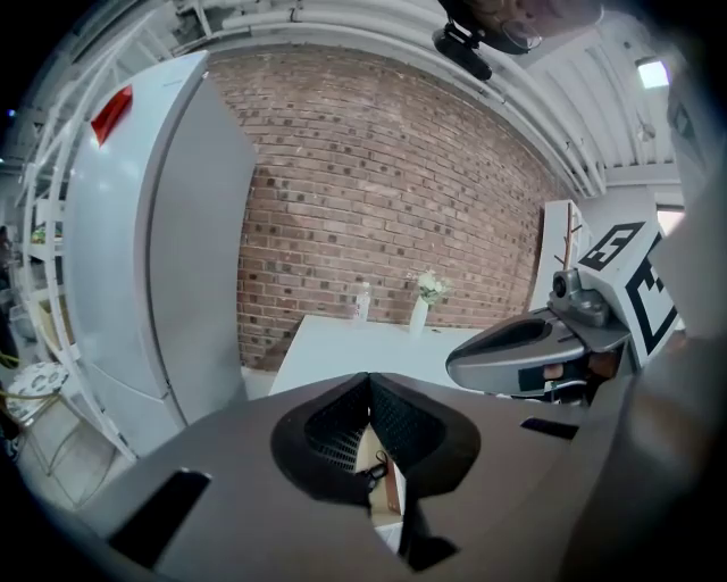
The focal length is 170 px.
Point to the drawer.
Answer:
(392,489)

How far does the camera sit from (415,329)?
2.671 feet

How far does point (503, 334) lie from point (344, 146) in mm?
980

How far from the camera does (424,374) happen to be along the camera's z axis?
52.5 centimetres

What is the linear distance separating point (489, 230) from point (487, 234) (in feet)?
0.111

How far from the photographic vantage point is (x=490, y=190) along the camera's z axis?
919 mm

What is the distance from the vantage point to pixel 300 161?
687 millimetres

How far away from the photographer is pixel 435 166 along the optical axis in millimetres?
819

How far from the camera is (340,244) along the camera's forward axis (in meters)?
0.810

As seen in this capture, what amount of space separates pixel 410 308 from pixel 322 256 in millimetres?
563

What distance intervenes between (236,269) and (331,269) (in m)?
0.443

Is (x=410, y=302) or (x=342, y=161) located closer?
(x=342, y=161)

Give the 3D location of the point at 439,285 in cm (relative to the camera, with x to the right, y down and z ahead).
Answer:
(33.6, -1.2, 73.8)

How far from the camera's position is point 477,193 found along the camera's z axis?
2.970 ft

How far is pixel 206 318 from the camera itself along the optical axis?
1.508ft

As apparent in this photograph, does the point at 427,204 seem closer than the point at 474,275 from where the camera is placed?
Yes

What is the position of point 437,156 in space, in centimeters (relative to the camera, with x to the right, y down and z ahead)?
(42.6, -77.1, 80.8)

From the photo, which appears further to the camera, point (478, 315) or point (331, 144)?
point (478, 315)
